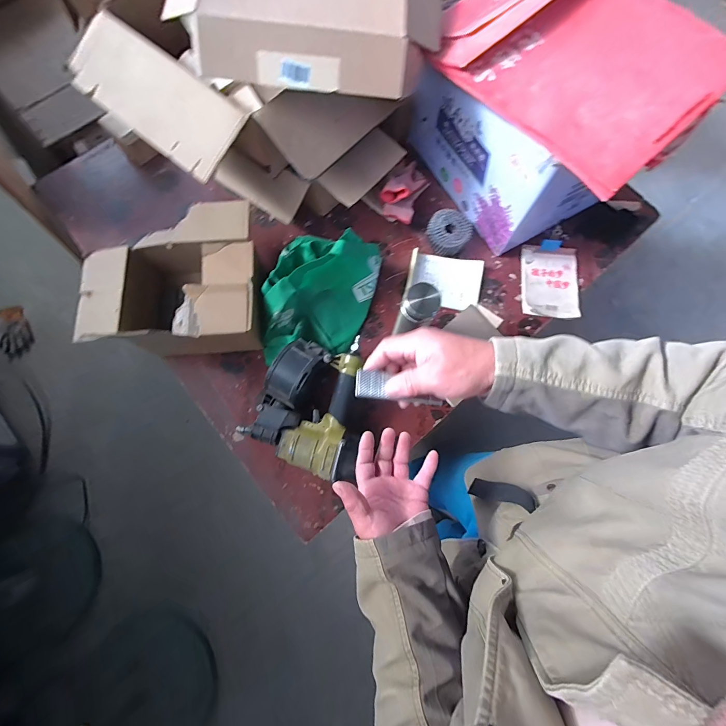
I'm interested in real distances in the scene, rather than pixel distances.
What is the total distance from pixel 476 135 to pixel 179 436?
151.2 cm

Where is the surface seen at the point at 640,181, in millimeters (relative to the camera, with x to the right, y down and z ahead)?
(1378, -899, 1695)

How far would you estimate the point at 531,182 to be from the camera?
0.65 meters

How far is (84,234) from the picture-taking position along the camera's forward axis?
2.844 ft

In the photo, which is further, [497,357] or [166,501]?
[166,501]

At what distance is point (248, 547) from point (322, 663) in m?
0.53

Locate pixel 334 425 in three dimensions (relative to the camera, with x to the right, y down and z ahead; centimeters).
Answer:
(-5.7, 12.4, 67.8)

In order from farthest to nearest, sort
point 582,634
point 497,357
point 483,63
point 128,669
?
point 128,669
point 483,63
point 497,357
point 582,634

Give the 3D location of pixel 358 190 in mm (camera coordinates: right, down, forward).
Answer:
(-11, -396, 781)

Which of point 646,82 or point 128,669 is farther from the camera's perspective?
point 128,669

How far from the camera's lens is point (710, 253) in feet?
5.46

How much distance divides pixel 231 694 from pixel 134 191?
64.32 inches

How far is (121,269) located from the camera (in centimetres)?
72.3

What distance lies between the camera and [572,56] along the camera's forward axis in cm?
64.1

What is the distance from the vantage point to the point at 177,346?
2.562 feet

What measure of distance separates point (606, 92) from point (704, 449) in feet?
2.34

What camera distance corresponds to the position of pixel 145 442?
1432 mm

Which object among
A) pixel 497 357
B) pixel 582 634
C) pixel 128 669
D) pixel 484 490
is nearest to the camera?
pixel 582 634

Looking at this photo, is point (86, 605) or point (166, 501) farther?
point (166, 501)

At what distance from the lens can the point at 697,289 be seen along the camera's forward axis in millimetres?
1655

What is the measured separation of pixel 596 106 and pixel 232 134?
0.66 meters

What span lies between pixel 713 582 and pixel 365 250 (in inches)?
27.44

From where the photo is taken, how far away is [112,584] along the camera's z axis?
1141 mm
